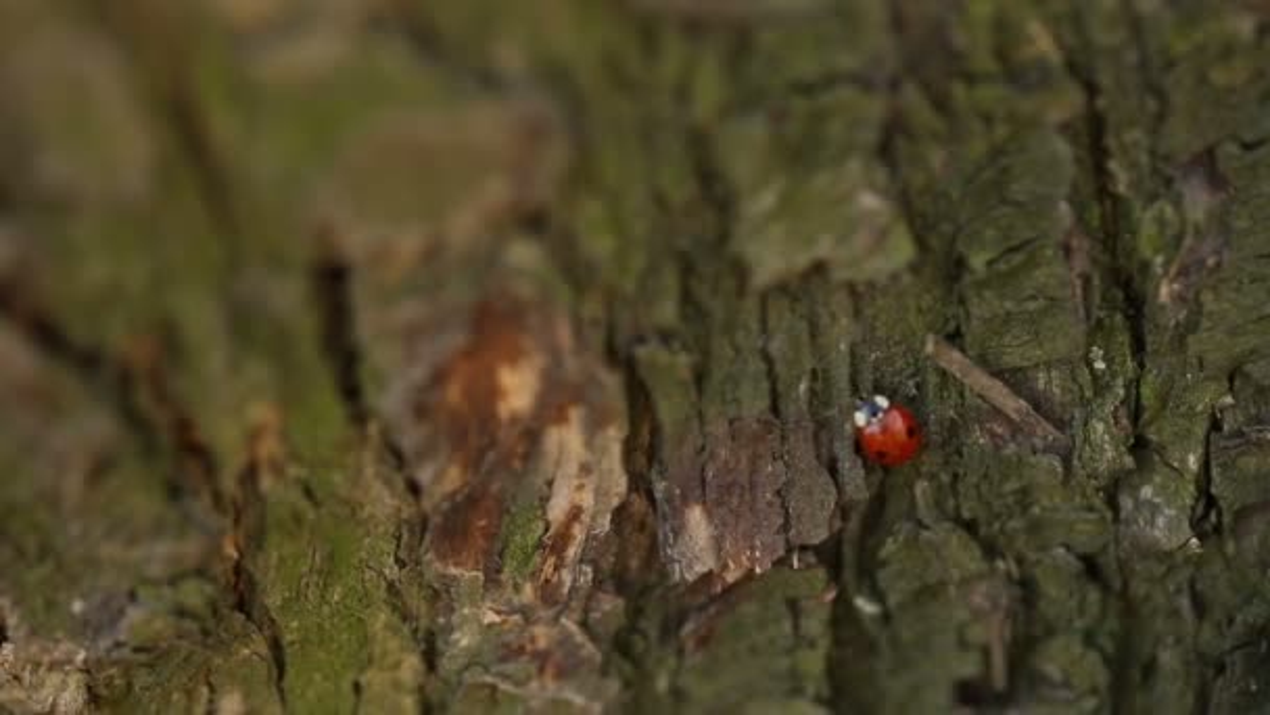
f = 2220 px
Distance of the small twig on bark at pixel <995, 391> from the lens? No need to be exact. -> 17 cm
